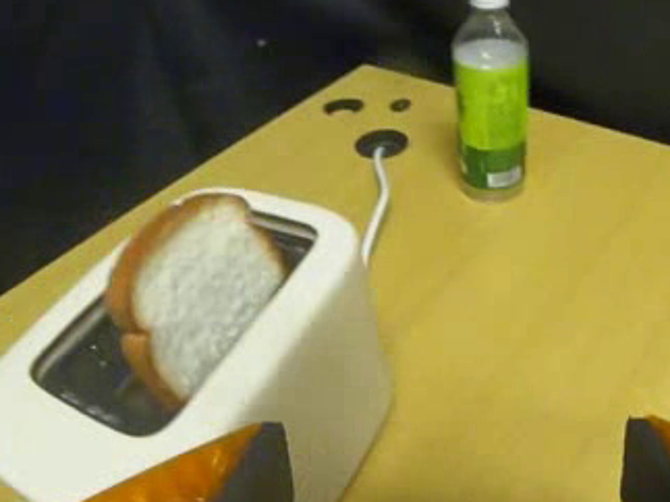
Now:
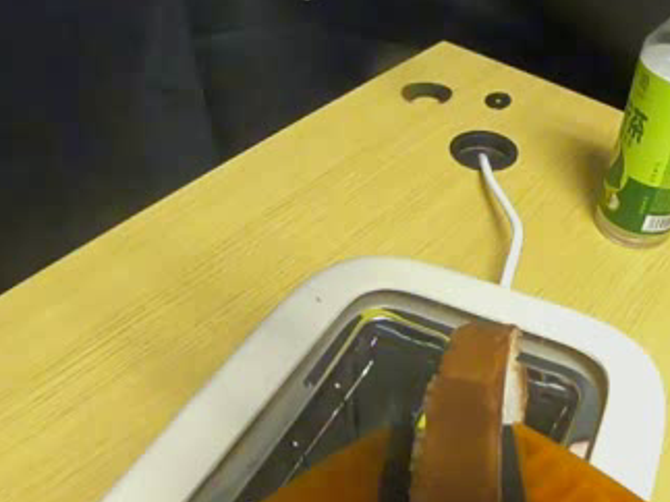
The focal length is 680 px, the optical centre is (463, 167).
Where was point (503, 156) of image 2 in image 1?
[395, 146]
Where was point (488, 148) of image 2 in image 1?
[385, 142]
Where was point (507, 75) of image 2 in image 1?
[411, 85]
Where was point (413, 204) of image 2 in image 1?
[321, 190]
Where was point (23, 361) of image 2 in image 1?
[39, 313]
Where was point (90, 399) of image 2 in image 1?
hidden
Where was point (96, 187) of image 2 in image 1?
[110, 213]
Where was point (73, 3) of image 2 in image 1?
[71, 66]
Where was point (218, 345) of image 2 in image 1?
hidden
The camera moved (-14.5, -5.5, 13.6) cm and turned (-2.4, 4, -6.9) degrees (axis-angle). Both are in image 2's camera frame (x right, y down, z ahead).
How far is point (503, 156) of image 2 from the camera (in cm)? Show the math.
Same point in image 1: (395, 146)
Lens distortion: small
Without the rotation = (395, 146) rotated by (2.4, -4, 6.9) degrees = (351, 106)
Disparity in x = 351 - 503 = -152 px
Pixels from centre = 351 - 463 = -112 px
Depth = (focal length × move right - pixels from centre × move ahead) / disparity = (680 × (-14.5) - (-112) × 13.6) / (-152) = (-9860 - (-1523.2)) / (-152) = -8336.8 / (-152) = 54.8 cm
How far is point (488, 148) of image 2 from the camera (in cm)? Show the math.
Same point in image 1: (385, 142)
Lens distortion: small
Without the rotation = (385, 142) rotated by (2.4, -4, 6.9) degrees = (342, 101)
Disparity in x = 342 - 488 = -146 px
Pixels from centre = 342 - 463 = -121 px
Depth = (focal length × move right - pixels from centre × move ahead) / disparity = (680 × (-14.5) - (-121) × 13.6) / (-146) = (-9860 - (-1645.6)) / (-146) = -8214.4 / (-146) = 56.3 cm
